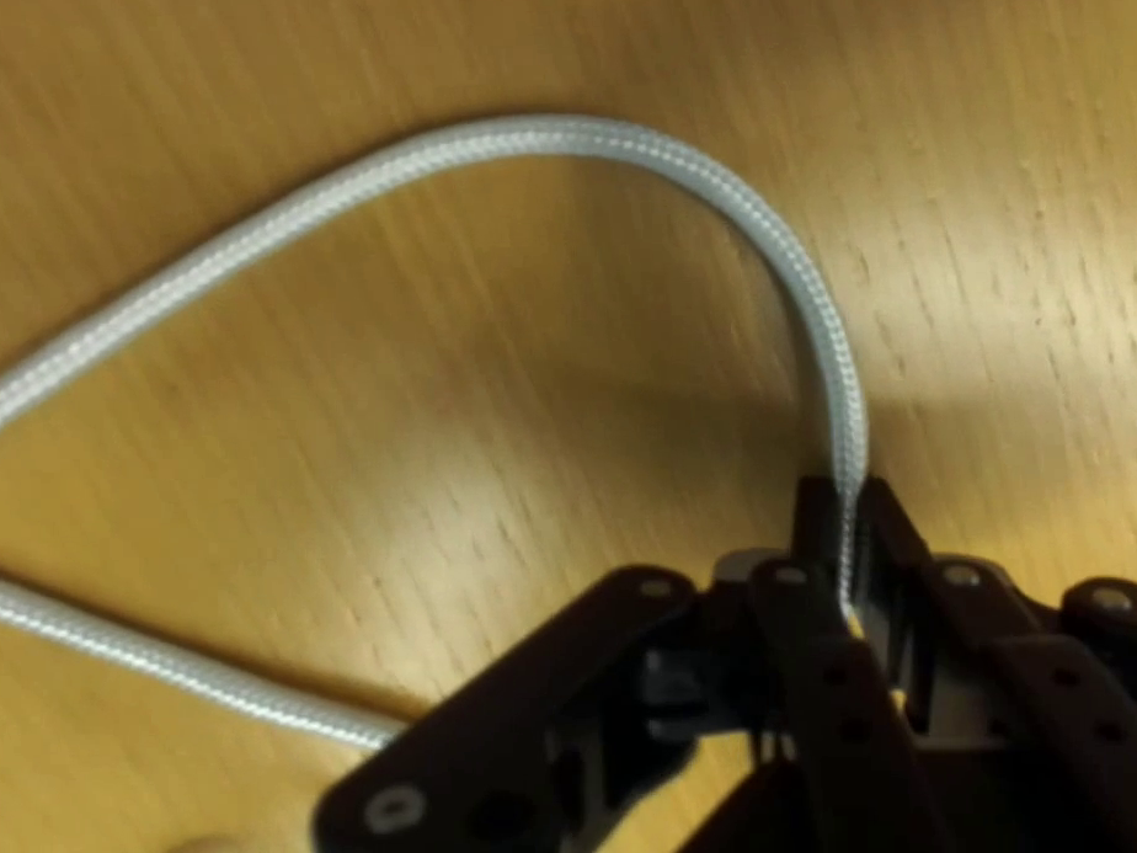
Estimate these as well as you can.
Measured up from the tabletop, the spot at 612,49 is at 0mm.
